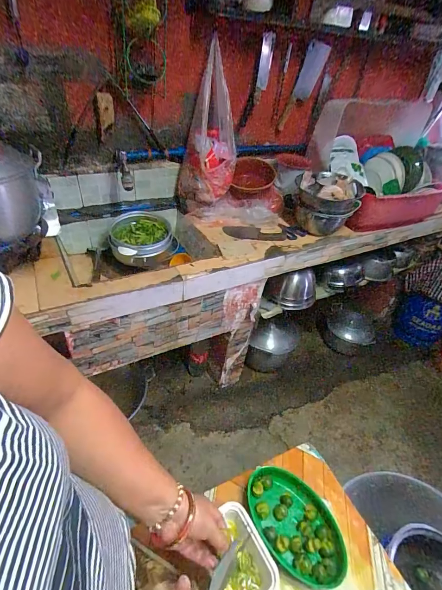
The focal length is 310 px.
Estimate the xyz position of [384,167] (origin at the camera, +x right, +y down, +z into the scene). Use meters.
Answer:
(0.761, -0.591, 1.451)

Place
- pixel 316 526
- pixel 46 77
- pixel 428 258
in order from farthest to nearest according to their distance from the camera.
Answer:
pixel 428 258, pixel 46 77, pixel 316 526

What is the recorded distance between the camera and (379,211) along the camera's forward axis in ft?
4.291

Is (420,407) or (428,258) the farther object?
(428,258)

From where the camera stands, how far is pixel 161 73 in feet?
3.292

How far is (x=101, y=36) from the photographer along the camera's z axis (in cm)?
92.5

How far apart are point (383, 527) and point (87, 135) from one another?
1.468 m

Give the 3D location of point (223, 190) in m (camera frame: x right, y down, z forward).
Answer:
(0.010, -0.397, 1.186)

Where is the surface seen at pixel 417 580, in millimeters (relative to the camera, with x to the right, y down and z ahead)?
(452, 657, 718)

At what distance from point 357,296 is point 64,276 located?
1.588 metres

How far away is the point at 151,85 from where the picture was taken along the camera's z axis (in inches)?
42.31

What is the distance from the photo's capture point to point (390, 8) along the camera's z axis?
4.283 feet

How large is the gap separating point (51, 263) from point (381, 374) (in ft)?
5.725

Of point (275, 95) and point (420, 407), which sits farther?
point (420, 407)

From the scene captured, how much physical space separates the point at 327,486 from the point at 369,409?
116.5 centimetres

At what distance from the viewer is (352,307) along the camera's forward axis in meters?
1.850

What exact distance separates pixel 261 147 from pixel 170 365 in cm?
110.1

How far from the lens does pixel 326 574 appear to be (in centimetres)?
51.2

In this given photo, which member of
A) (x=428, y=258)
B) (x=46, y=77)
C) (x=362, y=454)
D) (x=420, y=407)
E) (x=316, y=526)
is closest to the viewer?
(x=316, y=526)

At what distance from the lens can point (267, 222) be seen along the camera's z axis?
50.55 inches

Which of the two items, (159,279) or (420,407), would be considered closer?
(159,279)

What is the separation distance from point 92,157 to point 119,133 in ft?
0.431

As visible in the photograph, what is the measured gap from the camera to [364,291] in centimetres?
188.7
